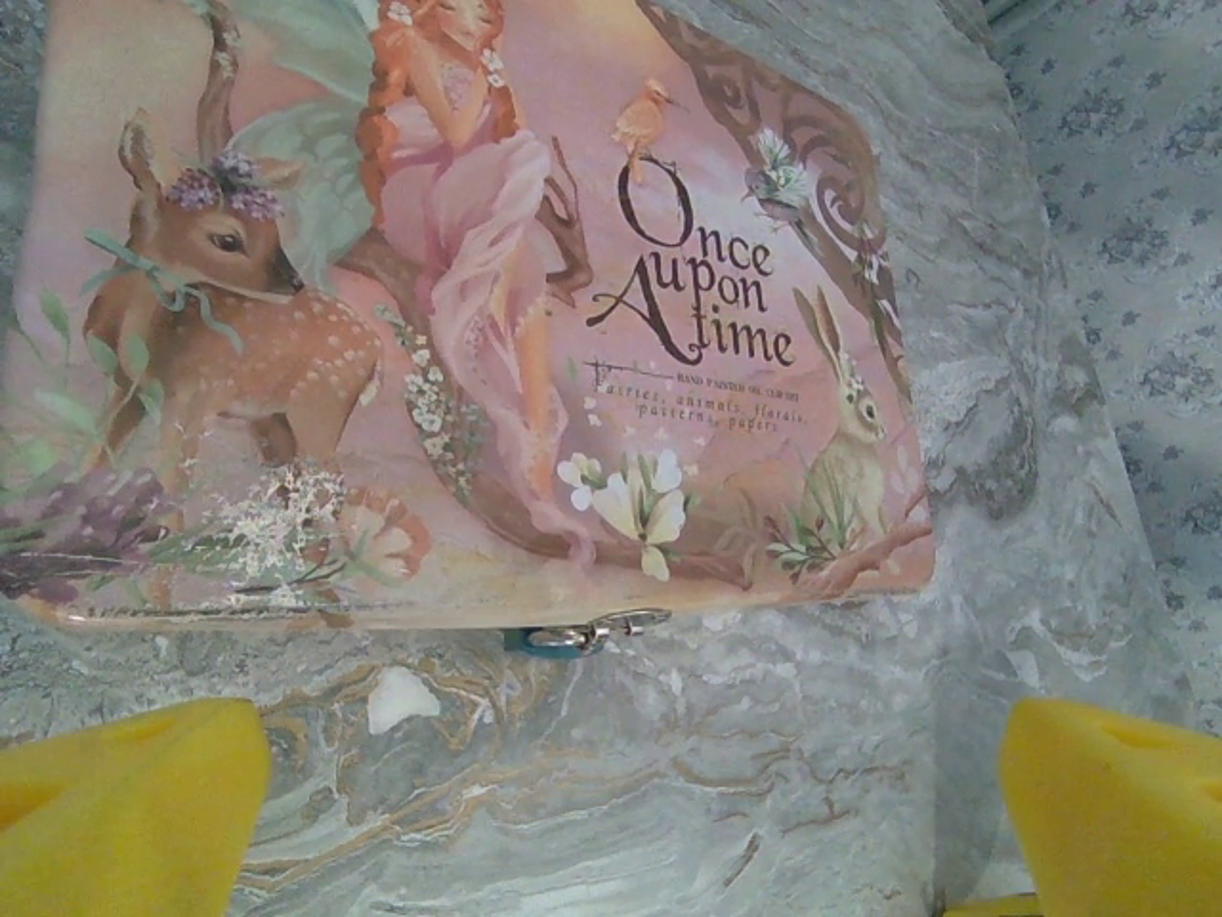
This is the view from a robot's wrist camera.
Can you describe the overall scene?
A decorated pink case with fairy-tale artwork, including a fairy, a fawn and a rabbit, lies on a grey marble-patterned surface. Two yellow gripper fingers reach in from the bottom corners. A pale floral pattern is visible along the right side.

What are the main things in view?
Illustrated case, metal clasp, marbled surface, yellow gripper fingers, floral-patterned background

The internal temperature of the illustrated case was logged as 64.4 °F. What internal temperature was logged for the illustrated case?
The logged internal temperature was 64.4 °F.

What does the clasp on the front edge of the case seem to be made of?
Shiny silver-coloured metal

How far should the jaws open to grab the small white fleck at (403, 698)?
Approximately 1.8cm.

